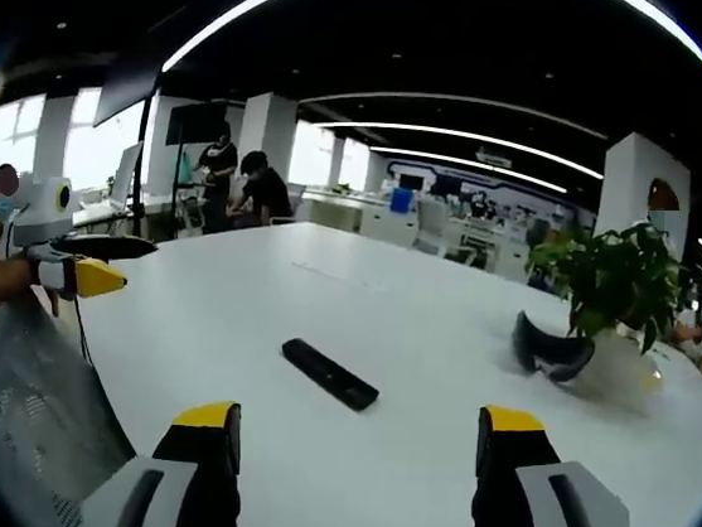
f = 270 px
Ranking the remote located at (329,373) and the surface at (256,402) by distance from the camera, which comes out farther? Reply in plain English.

Of the two, the remote located at (329,373) and the surface at (256,402), the farther is the remote located at (329,373).

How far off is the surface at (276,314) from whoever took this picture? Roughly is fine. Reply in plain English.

The distance between the camera and the surface at (276,314) comes out to 46 centimetres.

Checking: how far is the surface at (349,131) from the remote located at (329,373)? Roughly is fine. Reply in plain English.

The distance from the surface at (349,131) to the remote located at (329,373) is 605 centimetres.

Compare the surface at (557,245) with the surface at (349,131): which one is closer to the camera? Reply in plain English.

Comparing the surface at (557,245) with the surface at (349,131), the nearer to the camera is the surface at (557,245).

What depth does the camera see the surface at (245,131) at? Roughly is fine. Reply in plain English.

In camera coordinates, the surface at (245,131) has a depth of 367 centimetres.

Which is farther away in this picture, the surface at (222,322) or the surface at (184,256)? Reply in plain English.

Between the surface at (222,322) and the surface at (184,256), the object deeper in the scene is the surface at (184,256).

